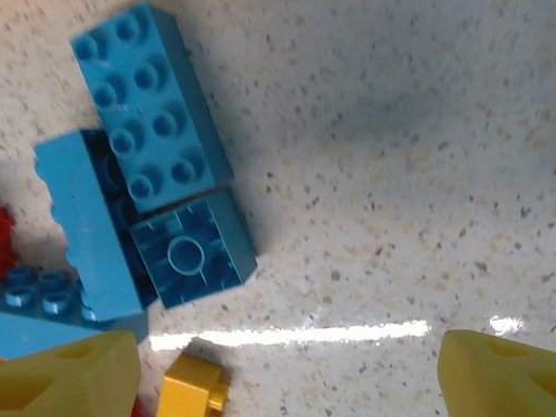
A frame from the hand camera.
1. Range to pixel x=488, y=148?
5.4 inches.
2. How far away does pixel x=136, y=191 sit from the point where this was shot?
5.6 inches.
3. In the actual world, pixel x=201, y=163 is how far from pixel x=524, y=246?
4.4 inches.
